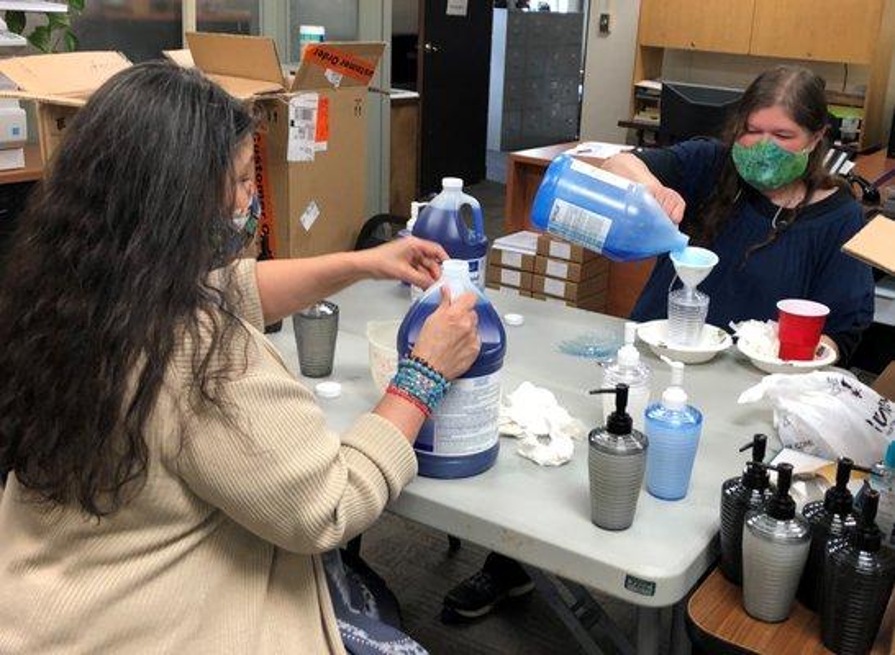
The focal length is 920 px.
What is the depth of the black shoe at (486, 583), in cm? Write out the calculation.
Edge pixels: (441, 619), (528, 574)
Physical size across the view ~ 22.7 cm
Size in the image = sqrt((528 - 441)**2 + (619 - 574)**2) = 98 px
Distance from the camera = focal length * physical size / size in the image = 920 * 22.7 / 98 = 213.1 cm
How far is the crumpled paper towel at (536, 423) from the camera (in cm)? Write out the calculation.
Edge pixels: (507, 394), (570, 461)
Physical size across the view ~ 13.8 cm
Size in the image = sqrt((570 - 507)**2 + (461 - 394)**2) = 92 px
Distance from the camera = focal length * physical size / size in the image = 920 * 13.8 / 92 = 138.0 cm
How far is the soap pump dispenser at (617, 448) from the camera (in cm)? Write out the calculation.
Edge pixels: (618, 383), (618, 531)
Physical size across the view ~ 18.0 cm
Size in the image = 531 - 383 = 148 px
Distance from the camera = focal length * physical size / size in the image = 920 * 18.0 / 148 = 111.9 cm
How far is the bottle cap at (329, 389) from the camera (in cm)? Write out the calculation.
Edge pixels: (314, 389), (342, 389)
Physical size across the view ~ 4.6 cm
Size in the image = 342 - 314 = 28 px
Distance from the camera = focal length * physical size / size in the image = 920 * 4.6 / 28 = 151.1 cm
